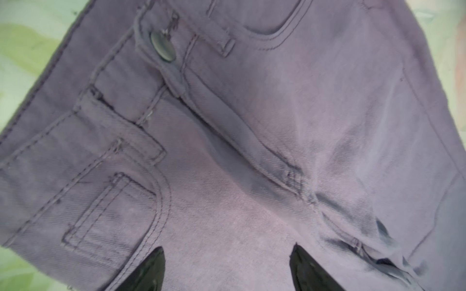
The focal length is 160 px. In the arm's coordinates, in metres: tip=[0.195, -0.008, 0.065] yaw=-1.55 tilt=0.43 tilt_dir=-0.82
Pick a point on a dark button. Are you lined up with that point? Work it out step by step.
Dark button: at (162, 48)
Spot straight below the gripper: (205, 209)
Offset right in the image ≈ -0.028 m
Offset up in the image ≈ 0.118 m
Image right, in the arm's axes = (cos(yaw), sin(yaw)) = (cos(-1.55), sin(-1.55)) = (0.021, -1.000)
Image up, in the arm's axes = (-sin(yaw), cos(yaw)) = (1.000, 0.021)
Move = offset right × image right + offset up × image up = -0.028 × (0.021, -1.000) + 0.118 × (1.000, 0.021) = (0.117, 0.030) m
Target = tip + move = (0.195, -0.008) + (0.117, 0.030) = (0.312, 0.022) m
Length of the move = √(0.117² + 0.030²) = 0.121 m
Lined up (within 0.02 m)? 0.121 ≥ 0.02, so no
